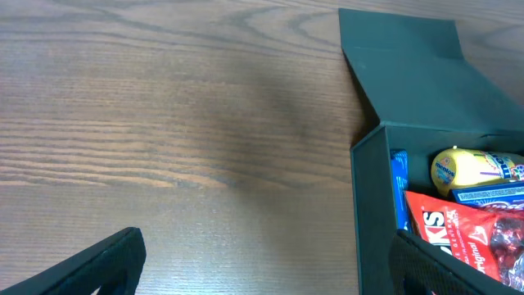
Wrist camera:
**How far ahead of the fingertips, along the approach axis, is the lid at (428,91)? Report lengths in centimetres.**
Approximately 26.0 centimetres.

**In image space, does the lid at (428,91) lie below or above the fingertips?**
In the image, the lid at (428,91) is above the fingertips.

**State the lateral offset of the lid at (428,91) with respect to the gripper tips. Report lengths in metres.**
From here, 0.207 metres to the right.

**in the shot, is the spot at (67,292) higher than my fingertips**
No.

